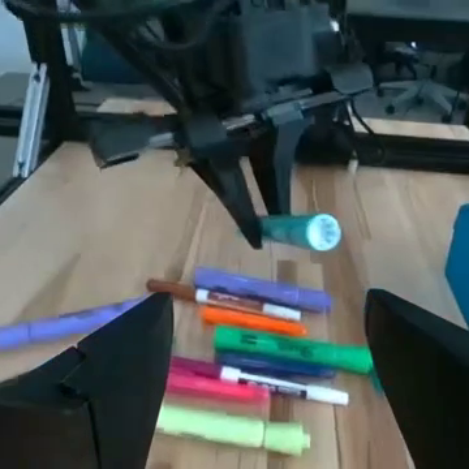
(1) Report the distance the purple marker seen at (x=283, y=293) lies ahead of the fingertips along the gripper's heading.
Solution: Roughly 23 cm.
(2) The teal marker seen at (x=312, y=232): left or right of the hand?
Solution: Right.
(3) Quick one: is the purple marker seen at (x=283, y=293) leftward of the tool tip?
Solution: No.
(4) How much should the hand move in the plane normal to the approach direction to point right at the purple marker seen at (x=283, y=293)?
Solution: Right: 3 cm, down: 12 cm.
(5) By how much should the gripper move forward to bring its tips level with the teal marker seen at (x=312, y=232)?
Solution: Roughly 10 cm.
